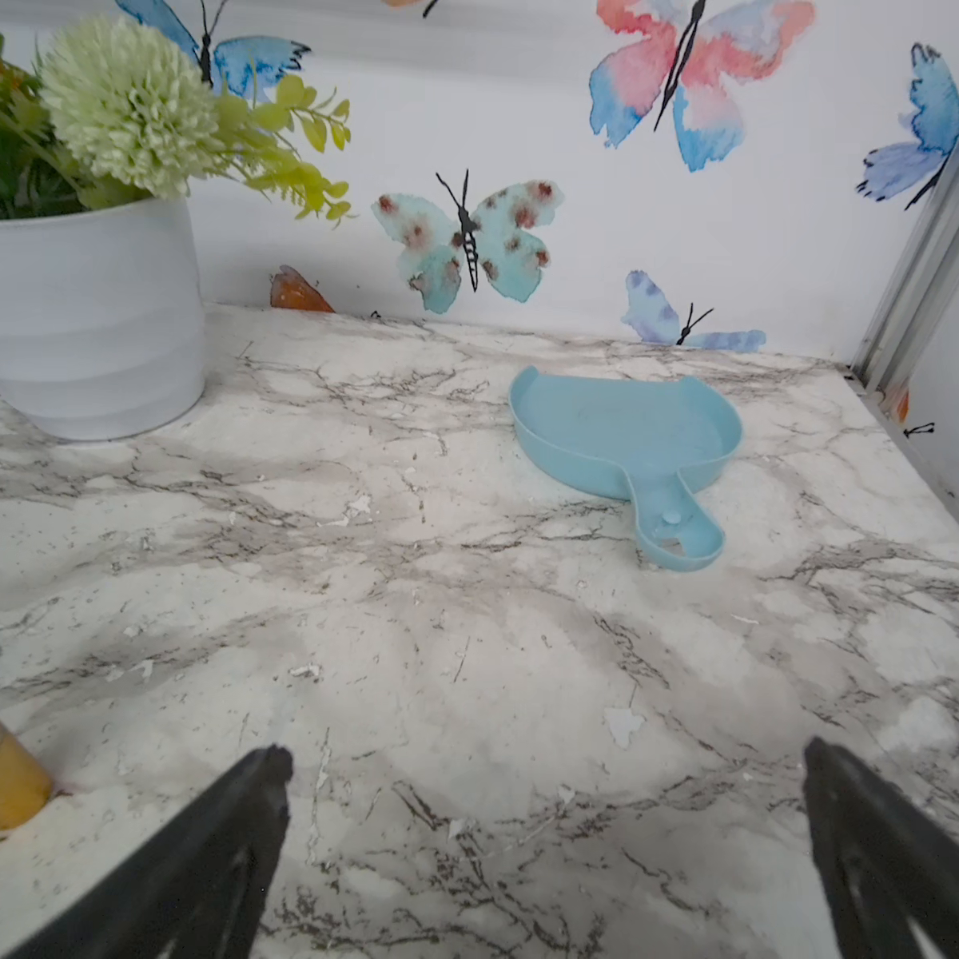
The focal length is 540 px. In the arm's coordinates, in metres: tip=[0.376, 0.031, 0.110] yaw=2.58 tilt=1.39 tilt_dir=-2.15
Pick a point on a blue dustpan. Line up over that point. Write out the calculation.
Blue dustpan: at (636, 441)
Where the gripper would land: (503, 958)
Offset right in the picture ≈ 0.069 m
Offset up in the picture ≈ 0.227 m
Picture right, in the arm's axes = (cos(yaw), sin(yaw)) = (cos(2.58), sin(2.58)) = (-0.846, 0.533)
Picture up, in the arm's axes = (-sin(yaw), cos(yaw)) = (-0.533, -0.846)
Move = offset right × picture right + offset up × picture up = 0.069 × (-0.846, 0.533) + 0.227 × (-0.533, -0.846) = (-0.179, -0.155) m
Target = tip + move = (0.376, 0.031) + (-0.179, -0.155) = (0.197, -0.124) m
Length of the move = √((-0.179)² + (-0.155)²) = 0.237 m
Lined up to begin with (within 0.02 m)? 0.237 ≥ 0.02, so no
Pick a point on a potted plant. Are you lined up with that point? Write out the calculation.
Potted plant: at (77, 284)
Where the gripper would land: (503, 958)
Offset right in the picture ≈ -0.209 m
Offset up in the picture ≈ 0.197 m
Picture right, in the arm's axes = (cos(yaw), sin(yaw)) = (cos(2.58), sin(2.58)) = (-0.846, 0.533)
Picture up, in the arm's axes = (-sin(yaw), cos(yaw)) = (-0.533, -0.846)
Move = offset right × picture right + offset up × picture up = -0.209 × (-0.846, 0.533) + 0.197 × (-0.533, -0.846) = (0.072, -0.278) m
Target = tip + move = (0.376, 0.031) + (0.072, -0.278) = (0.448, -0.247) m
Length of the move = √(0.072² + (-0.278)²) = 0.287 m
Lined up (within 0.02 m)? 0.287 ≥ 0.02, so no
